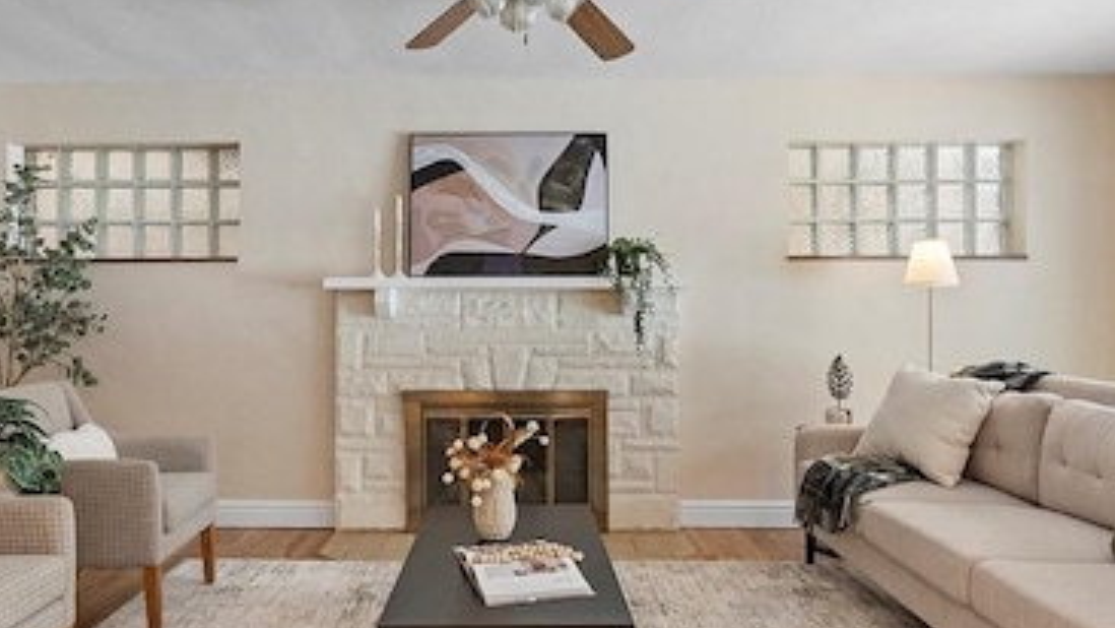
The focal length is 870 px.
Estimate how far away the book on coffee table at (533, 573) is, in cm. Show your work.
Edges: (460, 567), (583, 556)
True span ≈ 32.9 cm
Span in the image = sqrt((583 - 460)^2 + (567 - 556)^2) = 123 px
Distance = focal length * true span / span in the image = 870 * 32.9 / 123 = 232.7 cm
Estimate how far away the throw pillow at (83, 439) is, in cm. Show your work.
Edges: (49, 442), (114, 441)
True span ≈ 25.0 cm
Span in the image = sqrt((114 - 49)^2 + (442 - 441)^2) = 65 px
Distance = focal length * true span / span in the image = 870 * 25.0 / 65 = 334.6 cm
